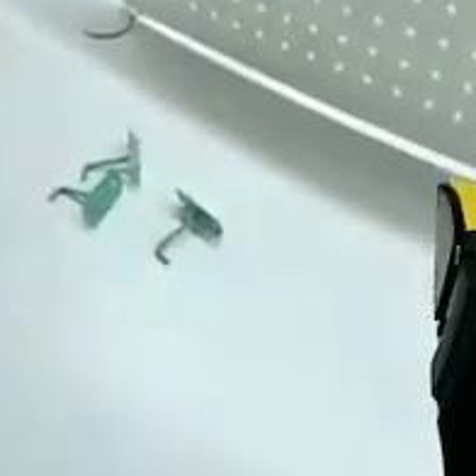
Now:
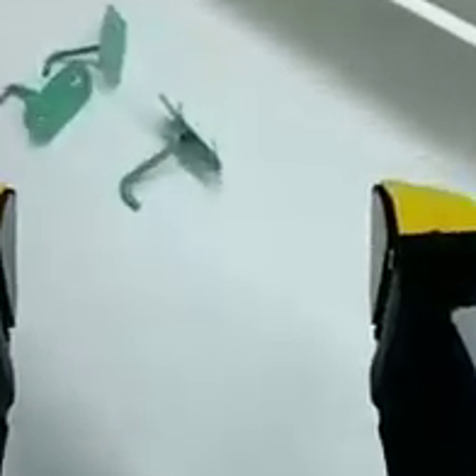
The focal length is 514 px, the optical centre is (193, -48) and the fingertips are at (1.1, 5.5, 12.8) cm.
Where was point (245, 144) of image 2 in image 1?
[242, 222]
